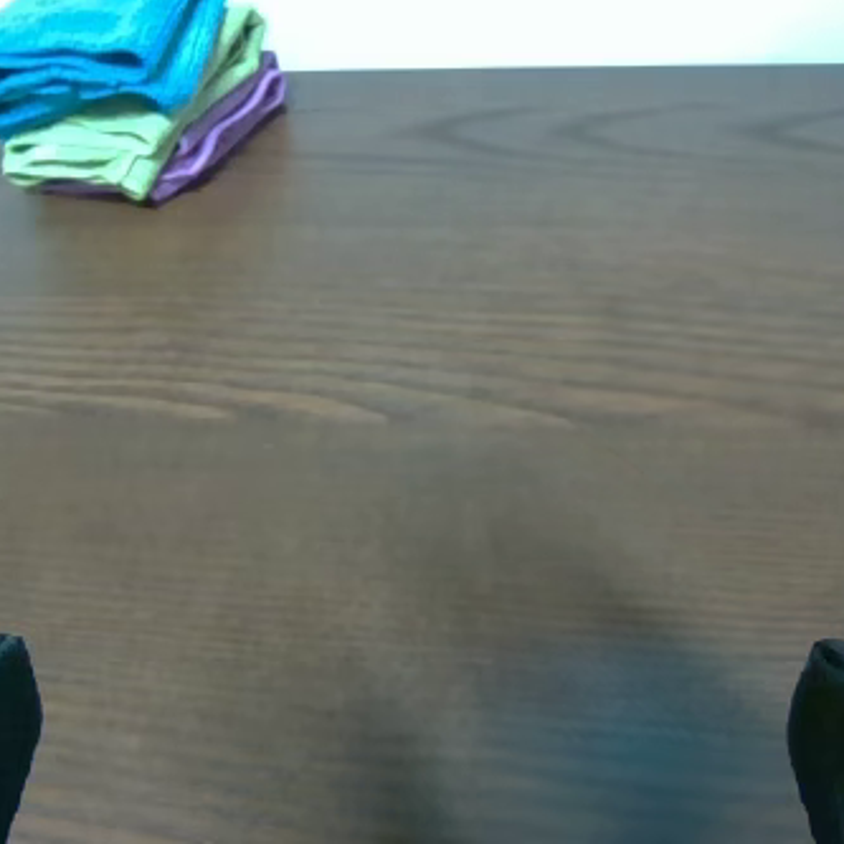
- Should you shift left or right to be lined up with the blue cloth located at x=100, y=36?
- Left.
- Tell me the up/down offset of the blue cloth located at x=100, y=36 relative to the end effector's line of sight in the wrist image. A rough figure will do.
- Up: 2 in.
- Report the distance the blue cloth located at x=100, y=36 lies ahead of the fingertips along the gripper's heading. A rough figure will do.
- 15 in.
